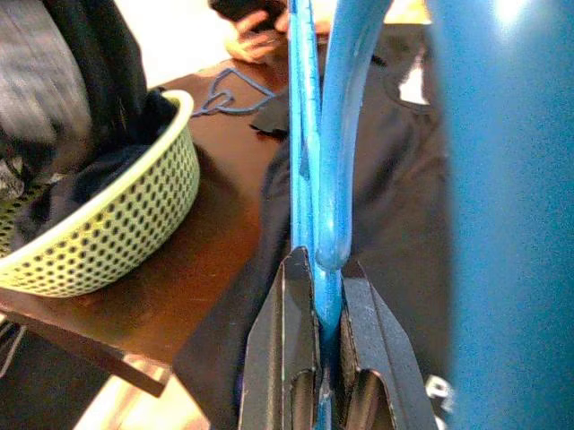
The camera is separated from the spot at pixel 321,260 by 63mm.
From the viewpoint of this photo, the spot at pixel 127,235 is 316mm away.
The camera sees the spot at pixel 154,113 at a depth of 407mm.
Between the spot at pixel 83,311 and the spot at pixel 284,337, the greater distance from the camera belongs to the spot at pixel 83,311.
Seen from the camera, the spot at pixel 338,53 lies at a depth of 48mm.
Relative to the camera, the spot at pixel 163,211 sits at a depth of 343mm.
